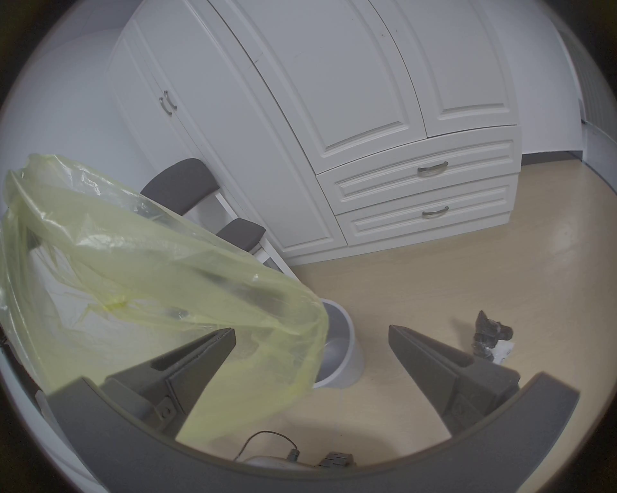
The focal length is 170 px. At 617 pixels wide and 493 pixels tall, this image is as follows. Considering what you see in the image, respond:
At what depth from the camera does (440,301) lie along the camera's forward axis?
466 millimetres

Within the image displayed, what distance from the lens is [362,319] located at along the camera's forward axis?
568 millimetres

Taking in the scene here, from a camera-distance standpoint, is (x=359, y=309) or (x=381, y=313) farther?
(x=359, y=309)

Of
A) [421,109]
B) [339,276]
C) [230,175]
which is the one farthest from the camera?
[339,276]

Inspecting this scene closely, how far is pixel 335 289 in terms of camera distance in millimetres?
730

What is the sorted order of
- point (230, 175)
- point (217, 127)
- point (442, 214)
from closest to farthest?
point (217, 127) < point (442, 214) < point (230, 175)

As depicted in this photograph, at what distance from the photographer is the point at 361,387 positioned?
39.7 centimetres

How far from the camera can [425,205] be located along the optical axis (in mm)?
551

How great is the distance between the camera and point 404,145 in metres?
0.430

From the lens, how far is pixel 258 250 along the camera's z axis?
481 mm

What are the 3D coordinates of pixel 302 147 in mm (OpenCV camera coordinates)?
(-22, -339, 518)

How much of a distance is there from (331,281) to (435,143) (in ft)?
2.247

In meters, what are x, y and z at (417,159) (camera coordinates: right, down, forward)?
(0.352, -0.285, 0.443)

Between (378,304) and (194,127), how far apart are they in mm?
1019

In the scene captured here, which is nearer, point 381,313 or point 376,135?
point 376,135

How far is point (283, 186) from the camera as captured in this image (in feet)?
2.089

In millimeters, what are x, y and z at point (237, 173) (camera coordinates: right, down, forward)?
(-301, -307, 631)

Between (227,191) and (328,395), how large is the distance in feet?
2.945

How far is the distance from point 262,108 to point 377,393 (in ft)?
3.116

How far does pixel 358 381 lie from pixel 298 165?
0.749m

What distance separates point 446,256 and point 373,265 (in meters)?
0.321

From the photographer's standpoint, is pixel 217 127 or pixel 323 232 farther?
pixel 323 232

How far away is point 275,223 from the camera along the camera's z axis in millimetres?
783
